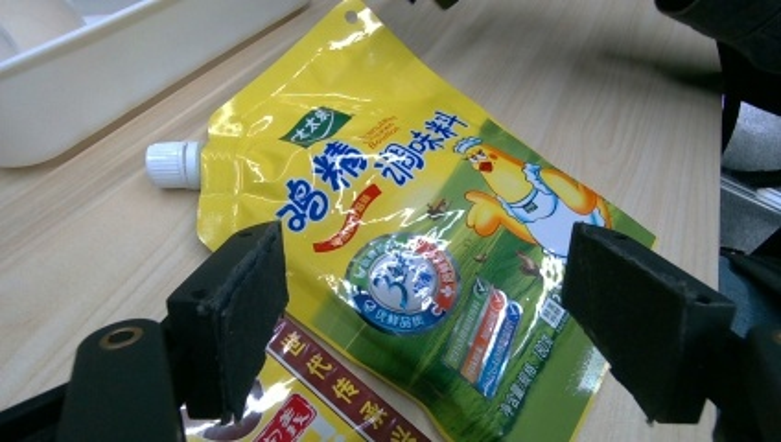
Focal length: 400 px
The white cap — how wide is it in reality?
2.2 centimetres
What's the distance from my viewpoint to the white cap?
16.7 centimetres
